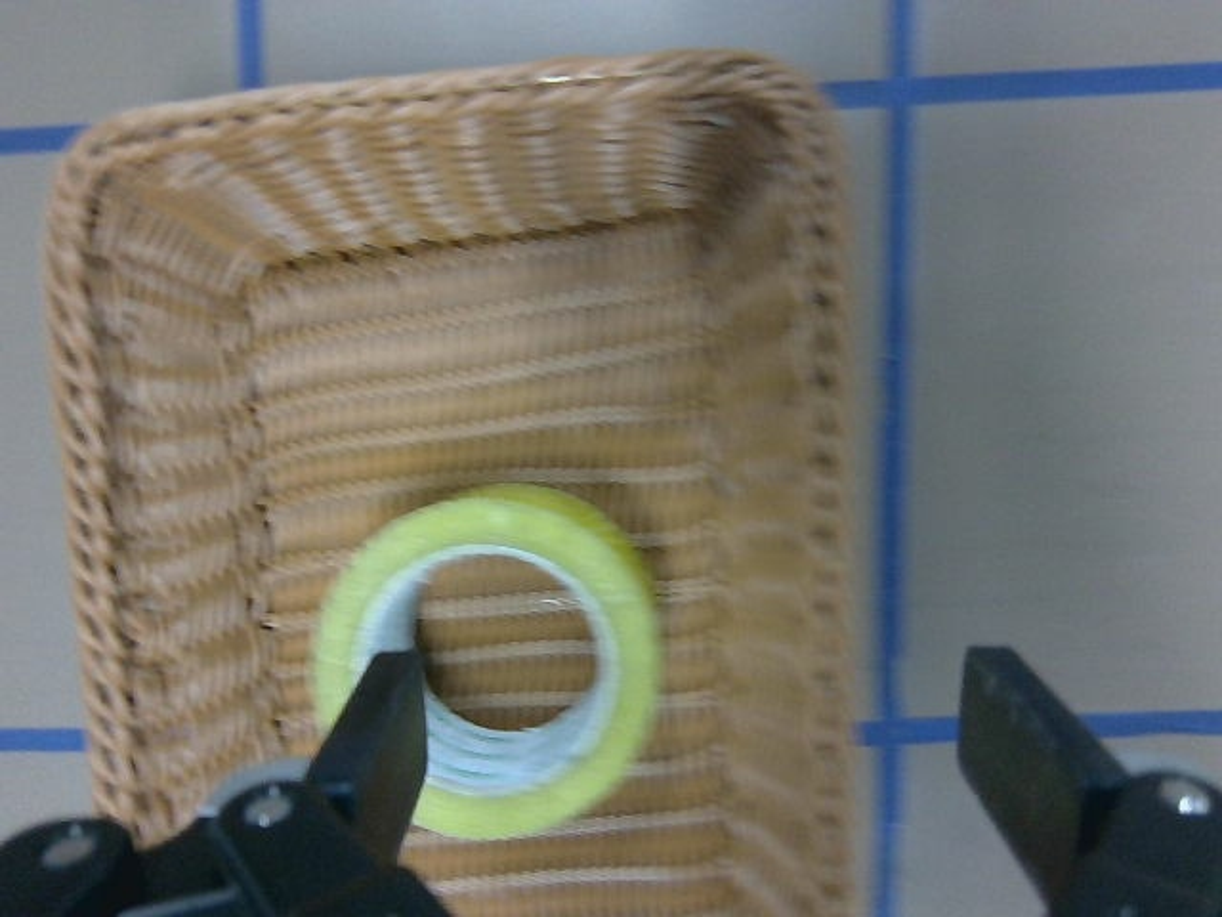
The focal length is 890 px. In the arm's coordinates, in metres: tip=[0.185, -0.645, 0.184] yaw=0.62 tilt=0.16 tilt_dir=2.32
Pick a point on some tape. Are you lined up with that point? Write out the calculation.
Tape: pixel (499, 782)
Spot straight below the gripper: (679, 537)
Error right in the picture ≈ -0.061 m
Error up in the picture ≈ -0.073 m
Picture right, in the arm's axes = (cos(yaw), sin(yaw)) = (cos(0.62), sin(0.62)) = (0.814, 0.581)
Picture up, in the arm's axes = (-sin(yaw), cos(yaw)) = (-0.581, 0.814)
Move = error right · picture right + error up · picture up = -0.061 · (0.814, 0.581) + (-0.073) · (-0.581, 0.814) = (-0.007, -0.095) m
New position = tip + move = (0.185, -0.645) + (-0.007, -0.095) = (0.178, -0.740) m
Distance to move = √((-0.007)² + (-0.095)²) = 0.095 m
Lined up (within 0.02 m)? 0.095 ≥ 0.02, so no
